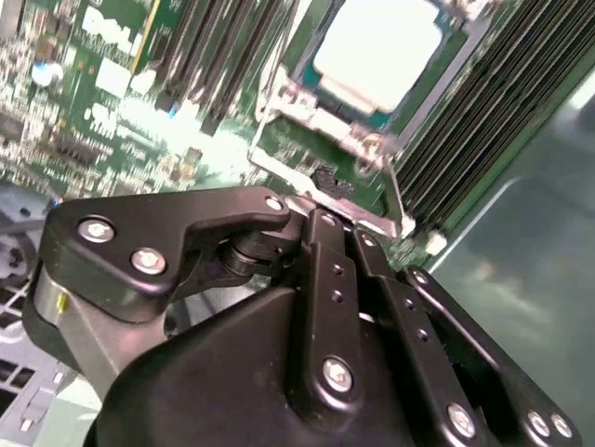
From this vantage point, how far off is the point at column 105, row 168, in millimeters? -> 184
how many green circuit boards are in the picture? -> there is one green circuit board.
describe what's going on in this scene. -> a black robotic hand with several jointed fingers is reaching over a green computer motherboard. the board has a cpu socket with a shiny metal-topped chip and rows of long dark slots, and there's a smooth grey surface off to the right.
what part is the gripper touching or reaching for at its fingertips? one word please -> lever
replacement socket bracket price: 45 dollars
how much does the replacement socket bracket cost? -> 45 dollars
